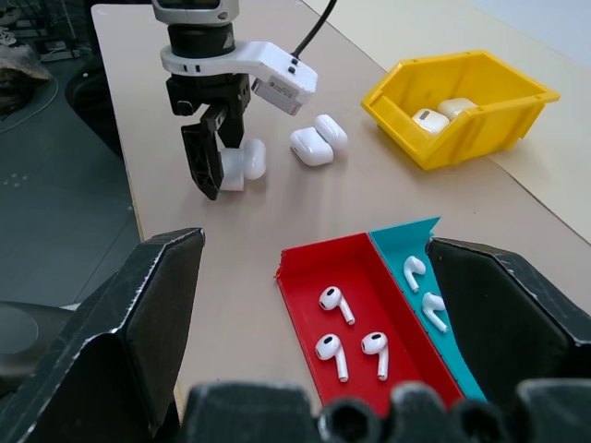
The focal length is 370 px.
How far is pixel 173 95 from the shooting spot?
11.28 inches

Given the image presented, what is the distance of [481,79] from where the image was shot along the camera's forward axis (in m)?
0.468

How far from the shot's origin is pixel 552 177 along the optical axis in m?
0.402

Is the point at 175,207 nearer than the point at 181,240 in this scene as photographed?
No

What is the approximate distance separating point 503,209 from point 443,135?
97mm

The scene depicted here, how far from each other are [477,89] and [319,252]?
0.354 metres

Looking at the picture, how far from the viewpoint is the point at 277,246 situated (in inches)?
12.14

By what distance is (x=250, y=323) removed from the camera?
10.17 inches

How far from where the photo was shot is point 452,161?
401 millimetres

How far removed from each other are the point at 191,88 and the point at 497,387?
0.275m

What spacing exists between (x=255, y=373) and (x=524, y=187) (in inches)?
13.53

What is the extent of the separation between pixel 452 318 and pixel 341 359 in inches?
6.63

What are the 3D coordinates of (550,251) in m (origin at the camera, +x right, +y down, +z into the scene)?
(0.241, 0.028, 0.333)

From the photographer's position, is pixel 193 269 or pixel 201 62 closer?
pixel 193 269

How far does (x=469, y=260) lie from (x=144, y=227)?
0.281m

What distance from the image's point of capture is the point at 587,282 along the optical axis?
0.310 m

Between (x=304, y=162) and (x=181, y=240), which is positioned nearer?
(x=181, y=240)

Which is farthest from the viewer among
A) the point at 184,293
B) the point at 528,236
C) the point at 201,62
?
the point at 528,236

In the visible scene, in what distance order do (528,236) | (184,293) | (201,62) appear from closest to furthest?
1. (184,293)
2. (201,62)
3. (528,236)

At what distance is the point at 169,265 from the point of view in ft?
0.240

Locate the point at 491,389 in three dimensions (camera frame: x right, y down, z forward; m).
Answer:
(0.041, 0.034, 0.073)

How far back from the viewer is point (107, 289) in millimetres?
64

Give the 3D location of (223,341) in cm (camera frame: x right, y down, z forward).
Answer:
(-4.5, 8.1, 24.8)
